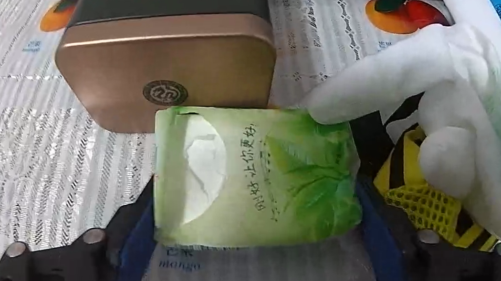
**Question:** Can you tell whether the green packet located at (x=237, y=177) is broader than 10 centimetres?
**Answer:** No.

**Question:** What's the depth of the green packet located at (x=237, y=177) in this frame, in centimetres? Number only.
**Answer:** 9.4

